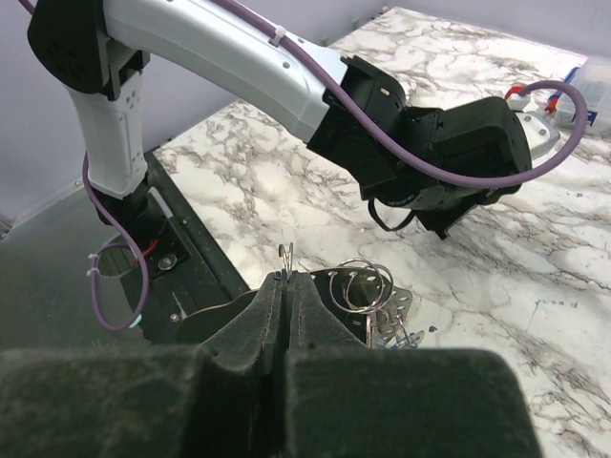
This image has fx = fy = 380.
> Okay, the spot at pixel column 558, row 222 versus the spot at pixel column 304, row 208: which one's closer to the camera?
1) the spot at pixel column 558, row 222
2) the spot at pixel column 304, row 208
1
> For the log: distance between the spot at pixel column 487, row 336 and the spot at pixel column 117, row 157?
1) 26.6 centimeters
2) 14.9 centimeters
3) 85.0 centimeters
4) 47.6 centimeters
4
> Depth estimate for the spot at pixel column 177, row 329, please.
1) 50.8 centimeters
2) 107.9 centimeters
1
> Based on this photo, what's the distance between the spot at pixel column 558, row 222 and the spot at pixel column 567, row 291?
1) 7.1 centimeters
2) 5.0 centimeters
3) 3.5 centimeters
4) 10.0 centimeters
4
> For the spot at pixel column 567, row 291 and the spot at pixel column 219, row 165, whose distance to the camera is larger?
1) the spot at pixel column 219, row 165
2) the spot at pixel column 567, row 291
1
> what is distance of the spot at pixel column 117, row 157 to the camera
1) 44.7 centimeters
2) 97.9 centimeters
1
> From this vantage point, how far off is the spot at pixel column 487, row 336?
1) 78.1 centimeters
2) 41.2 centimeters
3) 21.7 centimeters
2
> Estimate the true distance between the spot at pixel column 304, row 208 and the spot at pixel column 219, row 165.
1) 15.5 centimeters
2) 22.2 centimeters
2
